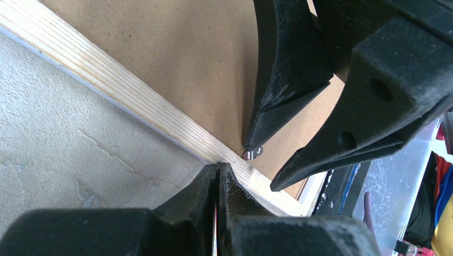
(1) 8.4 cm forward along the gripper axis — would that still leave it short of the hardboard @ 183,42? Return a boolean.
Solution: False
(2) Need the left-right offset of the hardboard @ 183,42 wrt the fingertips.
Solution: Left: 1.8 cm.
